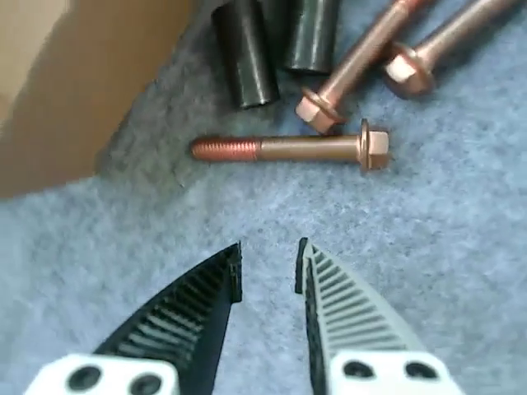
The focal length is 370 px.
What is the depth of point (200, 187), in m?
0.172
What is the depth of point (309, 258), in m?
0.121
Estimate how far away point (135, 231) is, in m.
0.186
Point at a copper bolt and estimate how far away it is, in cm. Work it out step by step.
Position in the image: (284, 147)
Endpoints: (191, 144), (388, 144)
Span in pixels = 388 - 191 = 197 px
Actual span ≈ 8.1 cm
Depth = focal length * actual span / span in pixels = 370 * 8.1 / 197 = 15.2 cm
